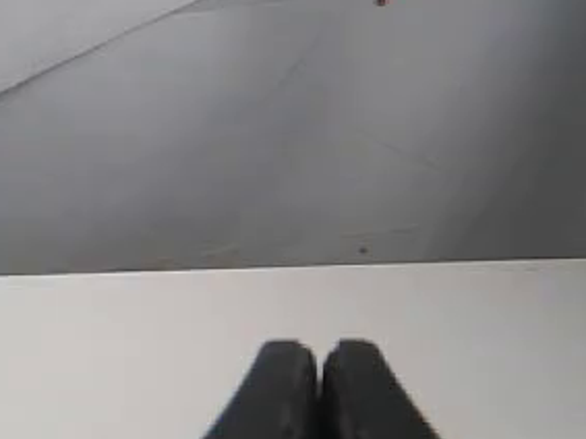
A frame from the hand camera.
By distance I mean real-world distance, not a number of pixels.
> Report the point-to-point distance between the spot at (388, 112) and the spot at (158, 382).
309 millimeters
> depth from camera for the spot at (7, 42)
786 millimeters
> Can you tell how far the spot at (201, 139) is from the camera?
816 millimeters
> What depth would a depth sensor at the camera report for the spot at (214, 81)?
789 millimeters
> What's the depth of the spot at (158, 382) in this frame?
572 millimeters
